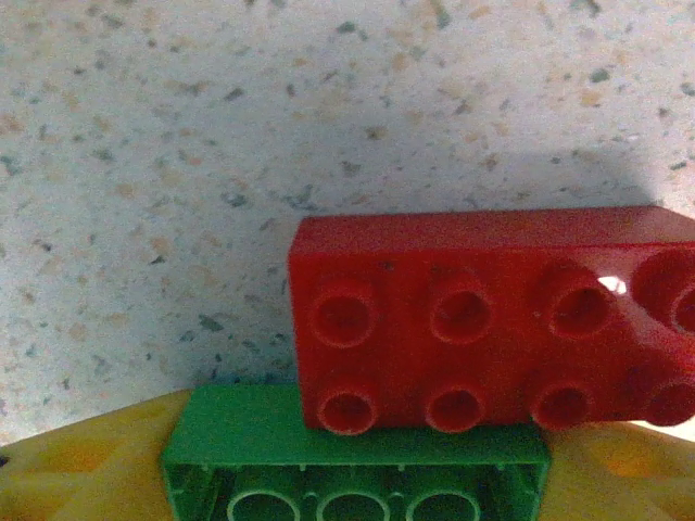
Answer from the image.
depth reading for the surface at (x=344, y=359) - 6.5 cm
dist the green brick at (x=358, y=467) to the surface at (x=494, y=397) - 2.6 cm
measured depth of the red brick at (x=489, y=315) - 5.9 cm
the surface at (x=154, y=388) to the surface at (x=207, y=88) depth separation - 2.3 cm
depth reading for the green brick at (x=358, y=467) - 7.1 cm
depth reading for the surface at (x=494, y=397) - 6.7 cm
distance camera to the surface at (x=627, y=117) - 6.9 cm
